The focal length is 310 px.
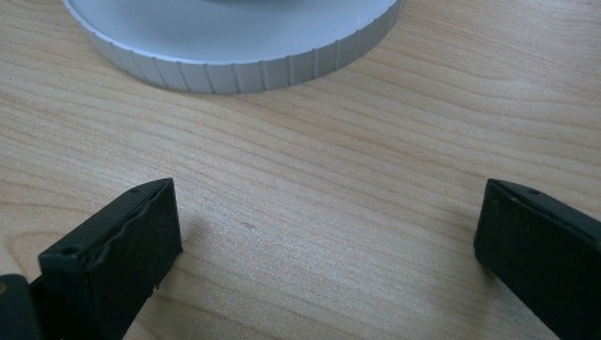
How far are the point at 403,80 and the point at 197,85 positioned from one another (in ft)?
0.262

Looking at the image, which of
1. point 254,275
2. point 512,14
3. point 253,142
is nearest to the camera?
point 254,275

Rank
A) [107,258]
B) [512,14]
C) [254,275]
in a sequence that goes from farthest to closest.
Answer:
[512,14] > [254,275] > [107,258]

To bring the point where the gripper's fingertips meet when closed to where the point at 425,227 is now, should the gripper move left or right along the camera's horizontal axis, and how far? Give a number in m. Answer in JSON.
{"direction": "right", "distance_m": 0.030}

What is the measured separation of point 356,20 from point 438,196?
0.243 feet

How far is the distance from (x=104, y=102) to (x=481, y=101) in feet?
0.475

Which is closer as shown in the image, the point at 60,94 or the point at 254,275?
the point at 254,275

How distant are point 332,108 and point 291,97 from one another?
0.016 meters

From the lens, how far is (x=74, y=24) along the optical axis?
0.138 metres

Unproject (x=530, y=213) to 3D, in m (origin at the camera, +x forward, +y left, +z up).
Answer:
(0.067, -0.051, -0.009)

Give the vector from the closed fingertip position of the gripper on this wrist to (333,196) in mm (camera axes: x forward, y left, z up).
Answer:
(-13, -2, 0)

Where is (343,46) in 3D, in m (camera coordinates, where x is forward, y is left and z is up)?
(0.116, -0.017, 0.047)

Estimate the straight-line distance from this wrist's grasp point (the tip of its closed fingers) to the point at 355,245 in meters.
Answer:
0.026

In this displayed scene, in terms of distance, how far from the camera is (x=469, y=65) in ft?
0.412

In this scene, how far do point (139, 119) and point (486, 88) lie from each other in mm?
134

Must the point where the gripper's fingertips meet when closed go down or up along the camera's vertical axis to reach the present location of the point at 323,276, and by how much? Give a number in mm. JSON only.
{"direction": "down", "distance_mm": 22}

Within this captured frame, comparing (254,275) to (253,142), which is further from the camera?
(253,142)

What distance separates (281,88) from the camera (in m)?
0.120

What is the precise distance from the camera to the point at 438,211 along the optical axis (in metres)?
0.097

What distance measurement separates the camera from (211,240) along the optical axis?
93 mm

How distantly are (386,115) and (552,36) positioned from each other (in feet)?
0.293

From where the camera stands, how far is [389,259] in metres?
0.090

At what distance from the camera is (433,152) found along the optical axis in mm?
107

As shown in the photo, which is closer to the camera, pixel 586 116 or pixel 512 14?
pixel 586 116

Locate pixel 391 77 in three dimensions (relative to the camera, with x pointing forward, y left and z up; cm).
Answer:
(12.3, -3.7, 3.7)

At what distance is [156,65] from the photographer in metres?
0.112

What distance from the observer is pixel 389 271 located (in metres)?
0.089
